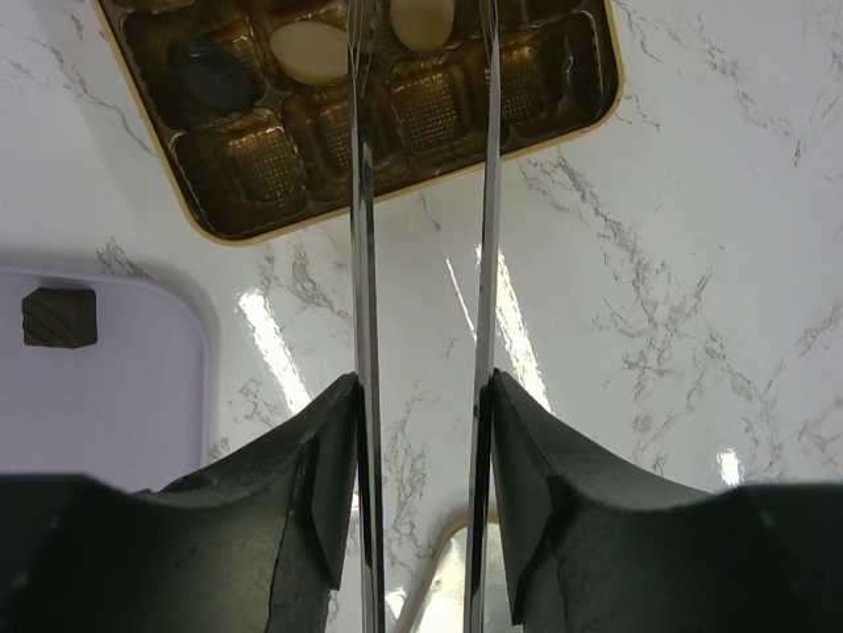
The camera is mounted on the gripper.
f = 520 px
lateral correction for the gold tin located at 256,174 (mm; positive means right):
-79
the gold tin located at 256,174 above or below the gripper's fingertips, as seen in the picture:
above
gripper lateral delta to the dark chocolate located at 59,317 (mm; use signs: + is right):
-168
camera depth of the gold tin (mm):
241
